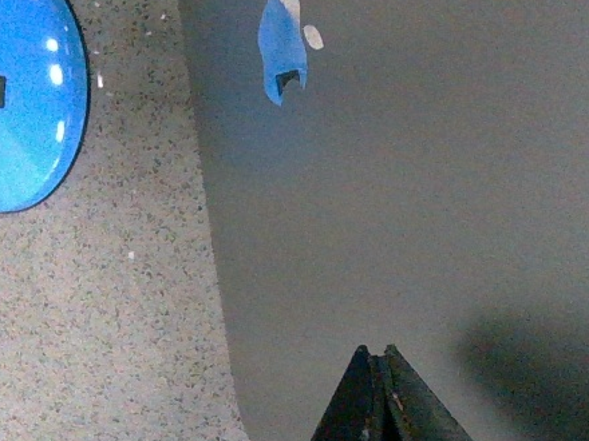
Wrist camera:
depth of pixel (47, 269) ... 30.1 centimetres
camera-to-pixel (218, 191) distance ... 24.2 centimetres
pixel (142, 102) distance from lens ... 26.2 centimetres
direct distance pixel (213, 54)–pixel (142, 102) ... 4.8 centimetres
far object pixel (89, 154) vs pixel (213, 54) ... pixel (89, 154)
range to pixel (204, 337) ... 25.9 centimetres
